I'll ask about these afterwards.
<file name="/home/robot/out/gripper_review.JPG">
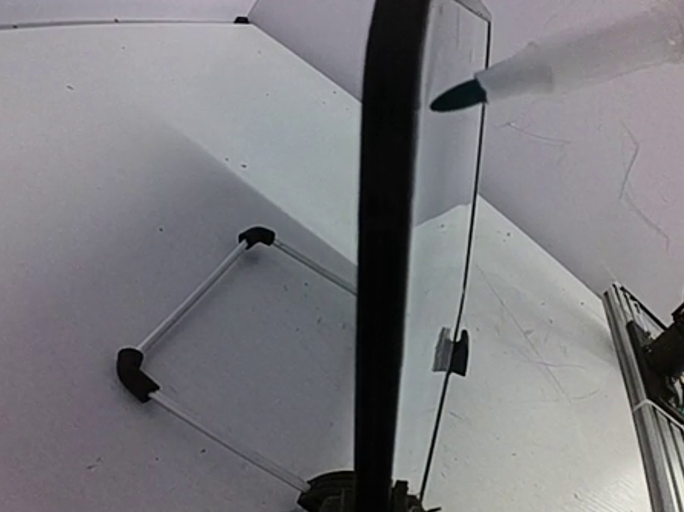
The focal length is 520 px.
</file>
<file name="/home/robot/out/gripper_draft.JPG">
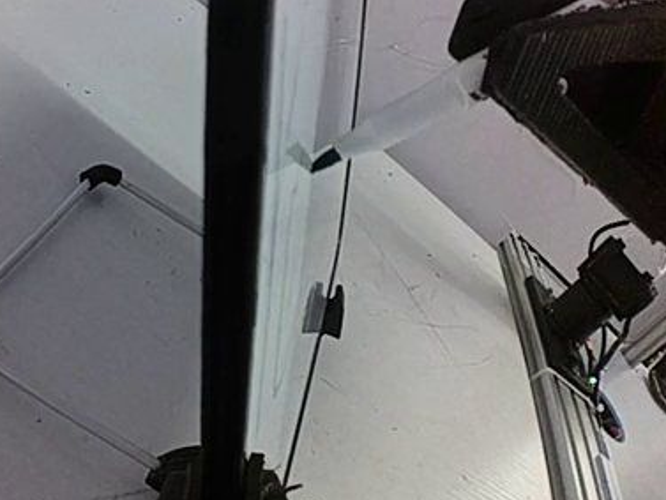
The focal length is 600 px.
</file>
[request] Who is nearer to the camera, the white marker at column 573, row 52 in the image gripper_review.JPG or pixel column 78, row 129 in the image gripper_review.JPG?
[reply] white marker at column 573, row 52 in the image gripper_review.JPG
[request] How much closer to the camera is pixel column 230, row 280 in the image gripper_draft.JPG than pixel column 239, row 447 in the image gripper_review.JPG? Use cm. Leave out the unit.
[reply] 15.8
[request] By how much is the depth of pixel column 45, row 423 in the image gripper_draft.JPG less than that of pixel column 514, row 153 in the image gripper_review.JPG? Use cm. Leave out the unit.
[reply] 54.0
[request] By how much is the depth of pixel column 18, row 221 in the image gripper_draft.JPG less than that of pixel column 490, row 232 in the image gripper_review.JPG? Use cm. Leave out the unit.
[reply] 39.2
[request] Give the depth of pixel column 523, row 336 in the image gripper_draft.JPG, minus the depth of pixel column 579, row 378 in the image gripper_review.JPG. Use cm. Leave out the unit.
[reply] 16.4
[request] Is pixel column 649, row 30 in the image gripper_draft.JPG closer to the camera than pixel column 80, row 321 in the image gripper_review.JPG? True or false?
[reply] True
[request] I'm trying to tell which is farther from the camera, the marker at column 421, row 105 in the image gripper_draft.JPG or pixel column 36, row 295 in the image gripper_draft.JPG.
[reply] pixel column 36, row 295 in the image gripper_draft.JPG
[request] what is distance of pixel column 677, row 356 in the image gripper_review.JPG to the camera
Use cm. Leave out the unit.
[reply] 56.7
